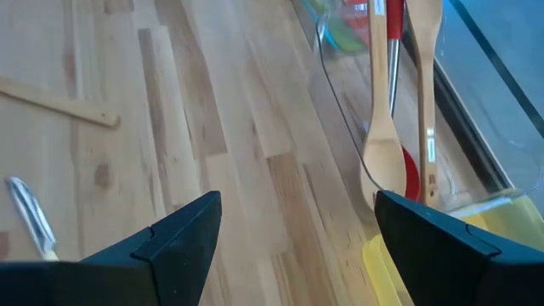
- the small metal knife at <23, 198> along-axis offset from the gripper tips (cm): 17.8
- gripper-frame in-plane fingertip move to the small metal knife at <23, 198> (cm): 30.2 left and 10.2 down
